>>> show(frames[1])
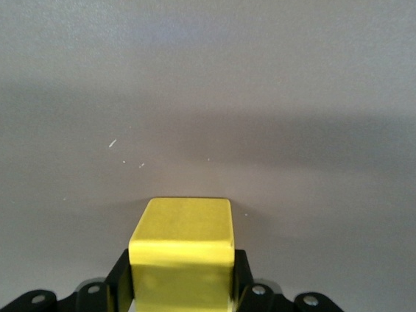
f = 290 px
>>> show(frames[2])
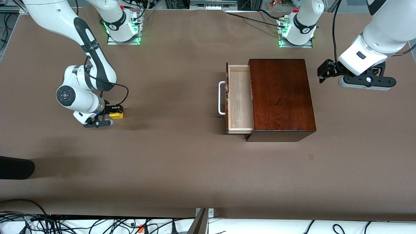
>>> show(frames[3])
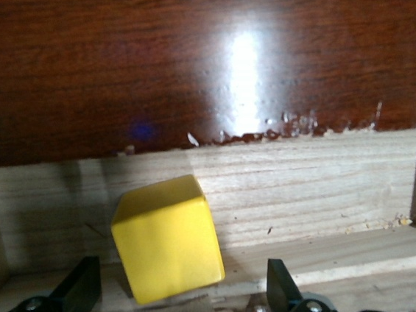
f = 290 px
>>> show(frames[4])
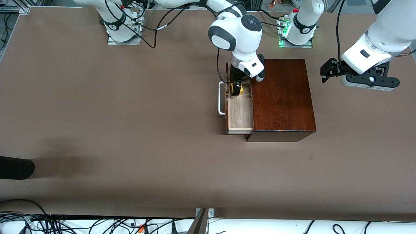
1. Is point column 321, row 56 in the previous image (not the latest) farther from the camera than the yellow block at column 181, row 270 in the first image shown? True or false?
False
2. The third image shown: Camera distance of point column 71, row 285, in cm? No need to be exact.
12 centimetres
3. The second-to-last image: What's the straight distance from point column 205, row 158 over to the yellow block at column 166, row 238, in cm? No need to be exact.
6 centimetres
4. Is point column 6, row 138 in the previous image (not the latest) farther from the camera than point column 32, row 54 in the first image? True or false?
False
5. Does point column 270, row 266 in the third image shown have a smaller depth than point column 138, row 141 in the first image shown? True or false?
True
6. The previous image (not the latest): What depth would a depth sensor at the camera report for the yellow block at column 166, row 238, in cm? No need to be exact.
14 centimetres
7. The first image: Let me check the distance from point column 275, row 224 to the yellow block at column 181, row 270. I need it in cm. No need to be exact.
7 centimetres
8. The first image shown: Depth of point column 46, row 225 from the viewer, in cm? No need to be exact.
19 centimetres
